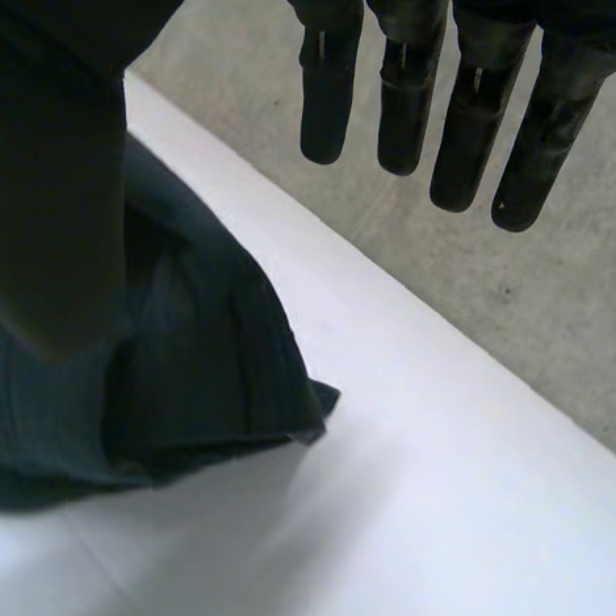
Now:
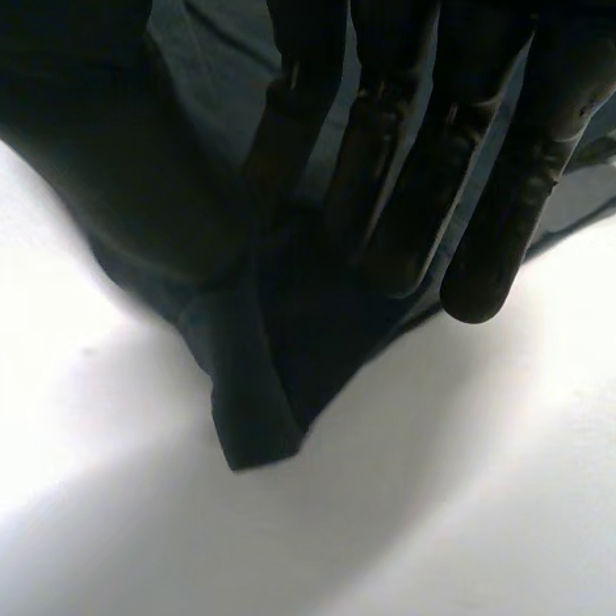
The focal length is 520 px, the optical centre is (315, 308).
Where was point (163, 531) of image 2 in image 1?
out of view
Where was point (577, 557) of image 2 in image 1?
out of view
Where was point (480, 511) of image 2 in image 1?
out of view
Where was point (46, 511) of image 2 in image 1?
out of view
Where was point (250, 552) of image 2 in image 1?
out of view
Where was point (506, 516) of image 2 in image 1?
out of view
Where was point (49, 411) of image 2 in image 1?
out of view
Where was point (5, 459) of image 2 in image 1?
out of view
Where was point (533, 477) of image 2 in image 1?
out of view
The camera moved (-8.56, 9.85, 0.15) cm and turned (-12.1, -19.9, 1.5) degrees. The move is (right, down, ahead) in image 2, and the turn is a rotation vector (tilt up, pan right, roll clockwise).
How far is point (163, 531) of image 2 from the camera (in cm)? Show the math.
Match in image 1: out of view, so can't triangulate
Depth by eye ~ 24.1 cm
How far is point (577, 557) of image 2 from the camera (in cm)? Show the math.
Match in image 1: out of view, so can't triangulate
Depth by eye ~ 25.5 cm
